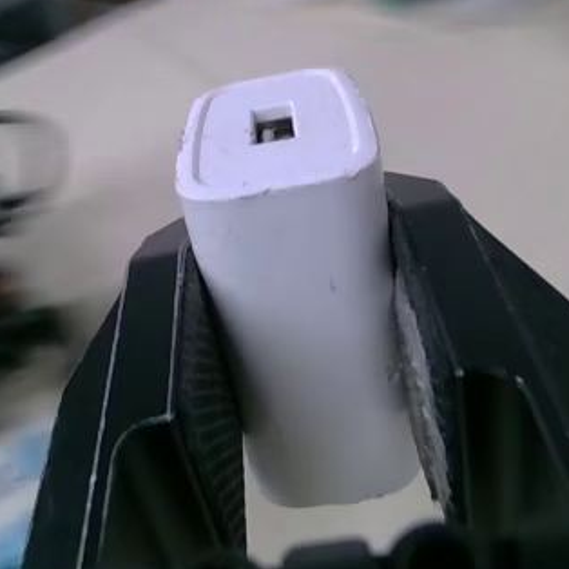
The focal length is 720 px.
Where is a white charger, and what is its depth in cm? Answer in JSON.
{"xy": [296, 276], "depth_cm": 7.5}
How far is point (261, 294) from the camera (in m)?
0.076
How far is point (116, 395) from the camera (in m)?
0.064
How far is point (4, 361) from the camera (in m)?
0.314
